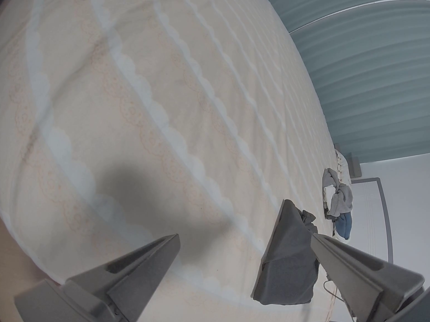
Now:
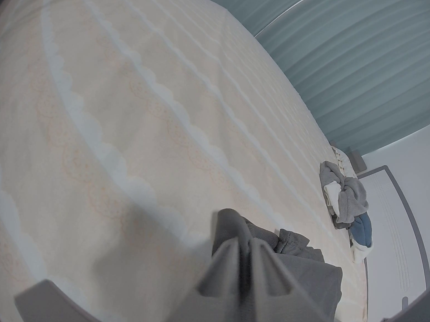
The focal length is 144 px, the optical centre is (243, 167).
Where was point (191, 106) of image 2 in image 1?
[278, 142]
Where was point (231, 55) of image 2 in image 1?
[285, 81]
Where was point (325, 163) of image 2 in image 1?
[328, 169]
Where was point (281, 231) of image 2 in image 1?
[303, 211]
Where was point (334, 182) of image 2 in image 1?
[331, 185]
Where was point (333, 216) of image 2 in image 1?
[326, 209]
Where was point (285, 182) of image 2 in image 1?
[306, 183]
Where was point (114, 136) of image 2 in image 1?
[261, 164]
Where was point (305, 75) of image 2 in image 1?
[327, 82]
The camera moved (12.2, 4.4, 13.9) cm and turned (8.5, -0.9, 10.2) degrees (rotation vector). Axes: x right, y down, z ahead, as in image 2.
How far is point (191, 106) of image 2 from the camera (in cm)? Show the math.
Match in image 1: (278, 142)
Lens distortion: too large to triangulate
Depth ≈ 14.1 cm
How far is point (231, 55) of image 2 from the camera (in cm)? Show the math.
Match in image 1: (285, 81)
Lens distortion: too large to triangulate
Depth ≈ 29.0 cm
